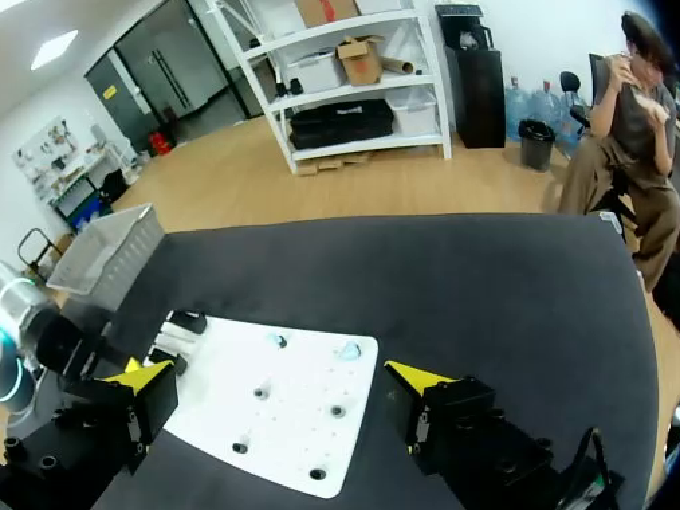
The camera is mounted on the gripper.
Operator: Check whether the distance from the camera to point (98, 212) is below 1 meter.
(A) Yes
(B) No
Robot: B
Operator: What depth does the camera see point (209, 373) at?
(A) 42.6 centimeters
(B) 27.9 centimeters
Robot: B
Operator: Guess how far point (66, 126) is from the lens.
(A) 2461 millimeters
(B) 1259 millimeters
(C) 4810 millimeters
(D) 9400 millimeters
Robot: A
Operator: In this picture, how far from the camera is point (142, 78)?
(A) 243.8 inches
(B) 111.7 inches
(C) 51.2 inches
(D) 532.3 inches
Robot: B
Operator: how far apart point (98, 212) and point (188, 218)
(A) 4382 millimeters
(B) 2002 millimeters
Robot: B
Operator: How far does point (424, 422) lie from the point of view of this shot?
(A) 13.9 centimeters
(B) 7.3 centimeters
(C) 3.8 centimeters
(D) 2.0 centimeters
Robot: B
